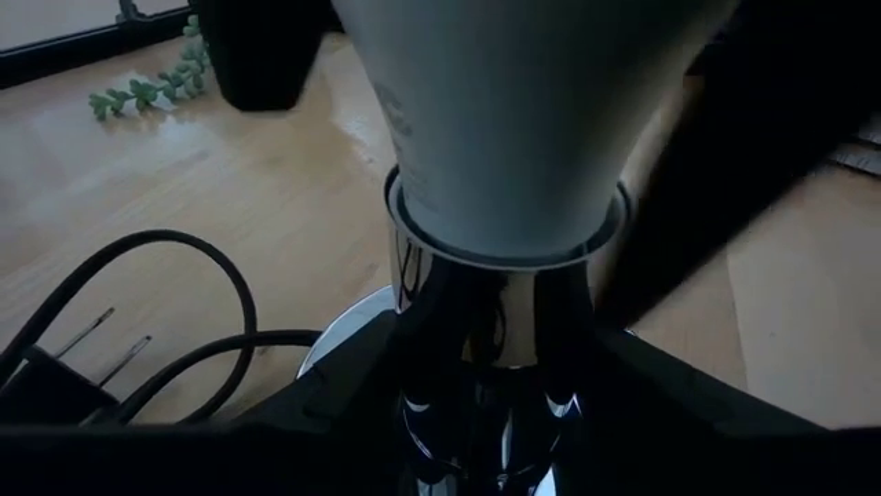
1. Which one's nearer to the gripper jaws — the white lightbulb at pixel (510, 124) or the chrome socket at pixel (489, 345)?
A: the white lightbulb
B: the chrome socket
B
